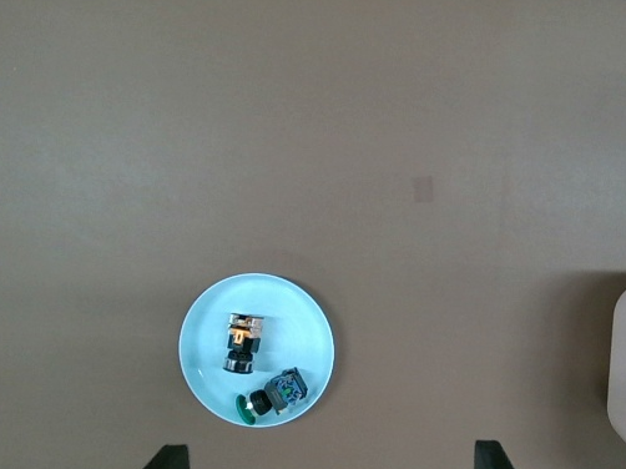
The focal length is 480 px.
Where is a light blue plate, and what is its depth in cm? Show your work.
Pixel: (296, 331)
Edge pixels: (180, 350), (333, 350)
Span in pixels = 333 - 180 = 153 px
Actual span ≈ 18.4 cm
Distance from the camera = focal length * actual span / span in pixels = 480 * 18.4 / 153 = 57.7 cm
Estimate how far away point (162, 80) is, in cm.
56.2
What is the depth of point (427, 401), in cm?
58.3
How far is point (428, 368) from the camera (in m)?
0.58
